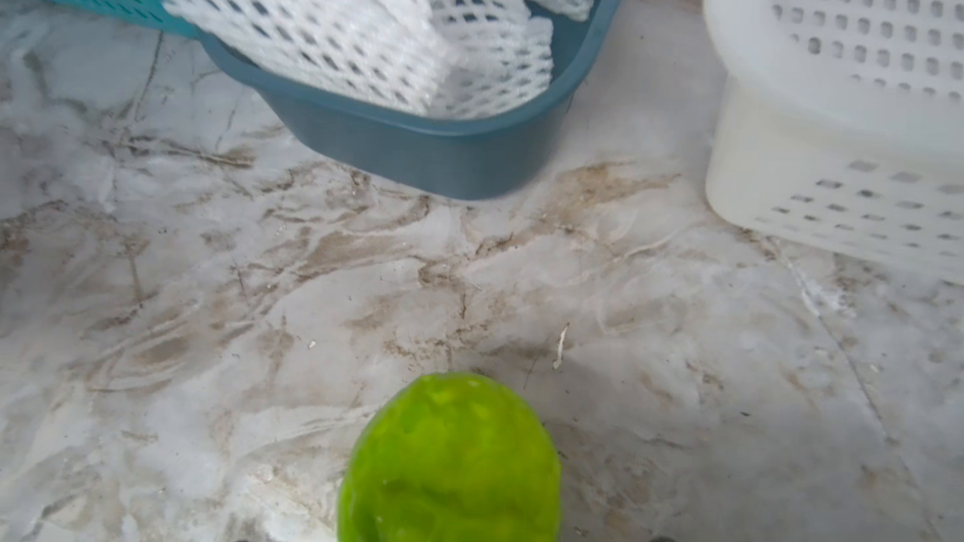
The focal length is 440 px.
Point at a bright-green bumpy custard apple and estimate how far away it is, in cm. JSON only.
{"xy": [447, 526], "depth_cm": 11.3}
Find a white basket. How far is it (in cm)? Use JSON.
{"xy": [905, 145], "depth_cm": 8.8}
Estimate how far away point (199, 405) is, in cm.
19.9
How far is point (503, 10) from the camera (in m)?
0.177
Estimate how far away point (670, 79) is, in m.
0.216
